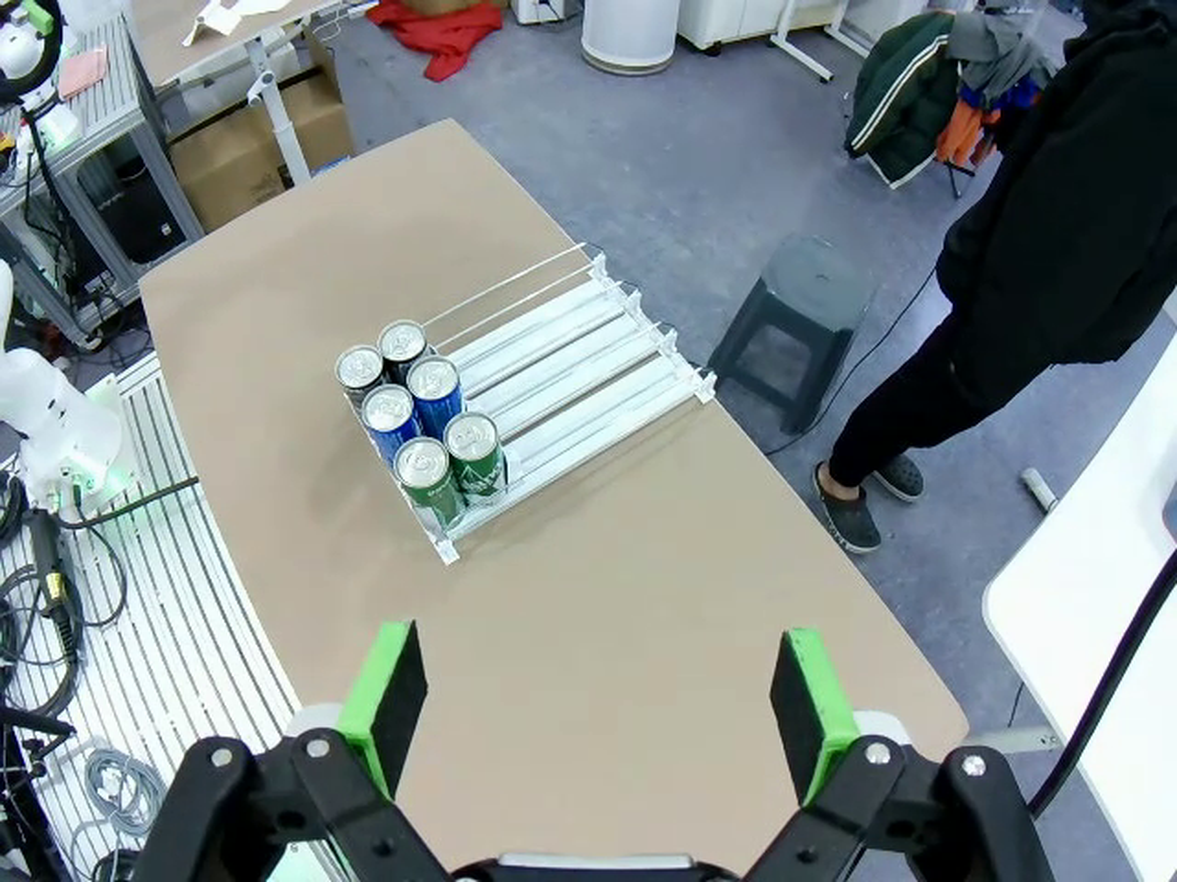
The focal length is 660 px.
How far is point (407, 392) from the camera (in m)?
0.625
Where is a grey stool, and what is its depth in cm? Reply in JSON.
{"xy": [811, 294], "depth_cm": 146.3}
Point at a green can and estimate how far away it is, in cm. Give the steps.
Position in the image: (423, 469)
Edge pixels: (409, 494), (451, 472)
Span in the image = √((451 - 409)² + (494 - 472)²) = 47 px
Real span ≈ 4.5 cm
Distance = focal length × real span / span in the image = 660 × 4.5 / 47 = 63.2 cm
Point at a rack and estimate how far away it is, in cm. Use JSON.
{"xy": [574, 375], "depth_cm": 80.2}
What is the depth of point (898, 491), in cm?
171.7
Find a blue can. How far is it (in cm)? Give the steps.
Position in the image: (434, 386)
Edge pixels: (416, 404), (461, 389)
Span in the image = √((461 - 416)² + (404 - 389)²) = 47 px
Real span ≈ 4.7 cm
Distance = focal length × real span / span in the image = 660 × 4.7 / 47 = 66.0 cm
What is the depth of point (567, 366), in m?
0.807
